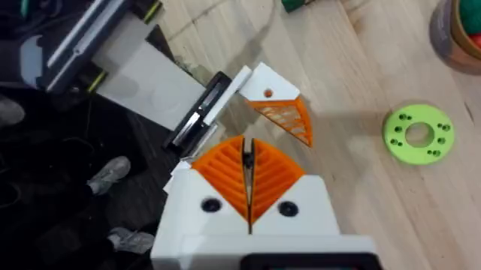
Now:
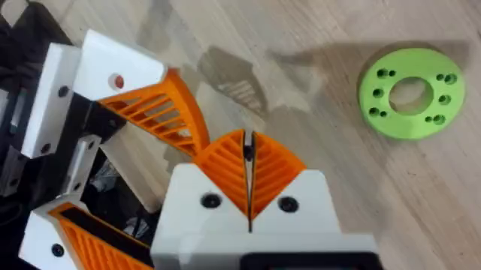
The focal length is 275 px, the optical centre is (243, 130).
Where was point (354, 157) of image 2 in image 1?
[373, 174]
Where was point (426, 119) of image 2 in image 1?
[428, 152]
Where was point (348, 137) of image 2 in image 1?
[371, 158]
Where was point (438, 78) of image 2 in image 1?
[438, 126]
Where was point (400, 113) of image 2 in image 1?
[411, 145]
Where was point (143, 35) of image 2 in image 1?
[233, 63]
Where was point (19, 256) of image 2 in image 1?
[167, 189]
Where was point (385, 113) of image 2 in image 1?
[401, 143]
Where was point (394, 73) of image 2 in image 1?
[410, 118]
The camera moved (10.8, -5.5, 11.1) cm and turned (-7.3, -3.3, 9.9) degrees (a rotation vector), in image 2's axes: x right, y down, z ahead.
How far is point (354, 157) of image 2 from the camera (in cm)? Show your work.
Match in image 1: (373, 174)
Lens distortion: small
Without the rotation = (373, 174) rotated by (7.3, 3.3, -9.9) degrees = (395, 115)
Disparity in y = 115 − 157 = -42 px
Pixels from centre = 115 − 130 = -15 px
Depth = (focal length × move down − pixels from centre × move ahead) / disparity = (275 × (-5.5) − (-15) × 11.1) / (-42) = (-1512.5 − (-166.5)) / (-42) = -1346 / (-42) = 32.0 cm
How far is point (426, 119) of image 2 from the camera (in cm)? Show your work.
Match in image 1: (428, 152)
Lens distortion: small
Without the rotation = (428, 152) rotated by (7.3, 3.3, -9.9) degrees = (451, 82)
Disparity in y = 82 − 119 = -37 px
Pixels from centre = 82 − 130 = -48 px
Depth = (focal length × move down − pixels from centre × move ahead) / disparity = (275 × (-5.5) − (-48) × 11.1) / (-37) = (-1512.5 − (-532.8)) / (-37) = -979.7 / (-37) = 26.5 cm
